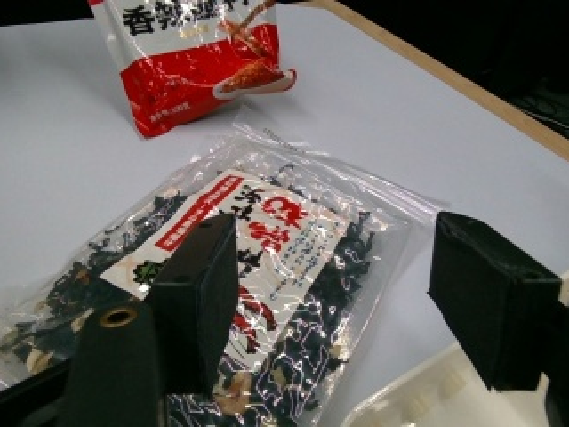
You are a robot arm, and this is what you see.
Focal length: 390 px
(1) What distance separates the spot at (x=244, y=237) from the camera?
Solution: 24.0cm
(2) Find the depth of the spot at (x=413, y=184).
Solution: 31.8cm
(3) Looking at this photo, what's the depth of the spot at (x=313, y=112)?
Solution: 38.2cm
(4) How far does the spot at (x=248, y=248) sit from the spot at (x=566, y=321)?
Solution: 18.4cm
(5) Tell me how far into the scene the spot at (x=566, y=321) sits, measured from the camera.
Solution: 6.4cm
